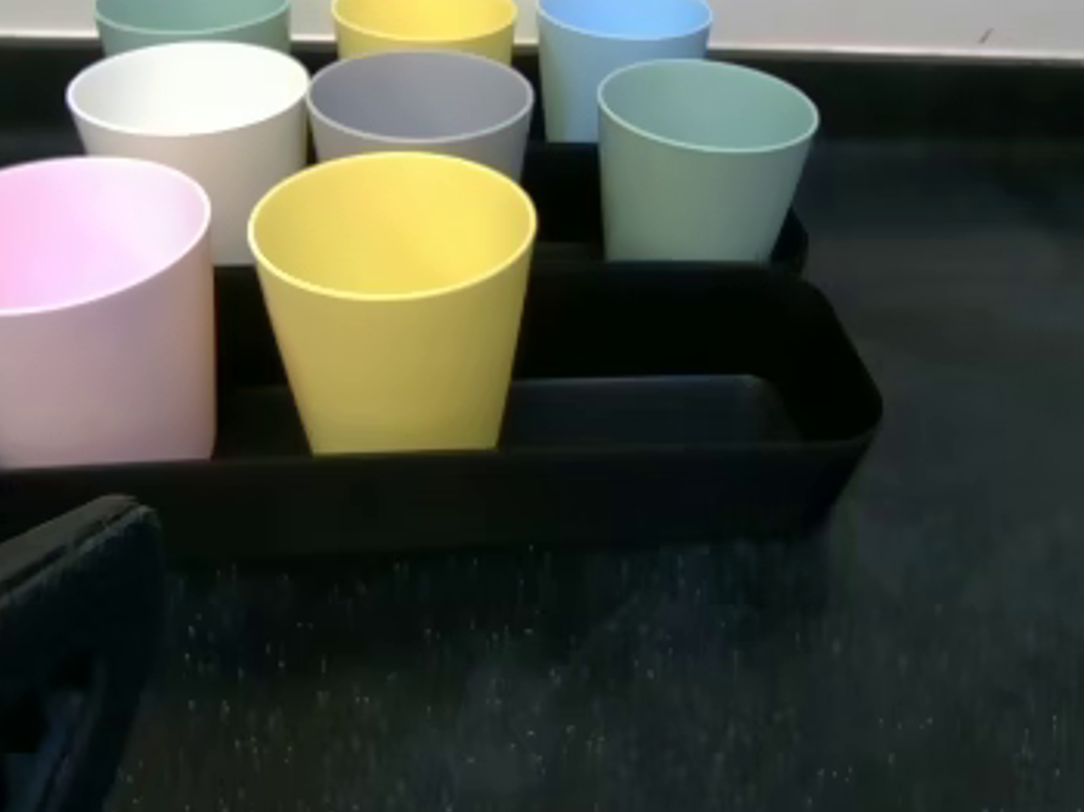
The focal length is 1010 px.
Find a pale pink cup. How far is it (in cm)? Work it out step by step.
Pixel: (48, 258)
Edges: (42, 163), (52, 463)
Size in pixels = sqrt((52 - 42)^2 + (463 - 163)^2) = 300 px
Actual size ≈ 8.1 cm
Distance from the camera = focal length * actual size / size in pixels = 1010 * 8.1 / 300 = 27.3 cm
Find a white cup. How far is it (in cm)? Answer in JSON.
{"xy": [187, 103], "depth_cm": 35.7}
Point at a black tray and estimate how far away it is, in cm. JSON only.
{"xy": [695, 410], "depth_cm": 33.6}
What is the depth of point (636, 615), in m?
0.27
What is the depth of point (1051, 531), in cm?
30.3
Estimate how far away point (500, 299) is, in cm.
25.1
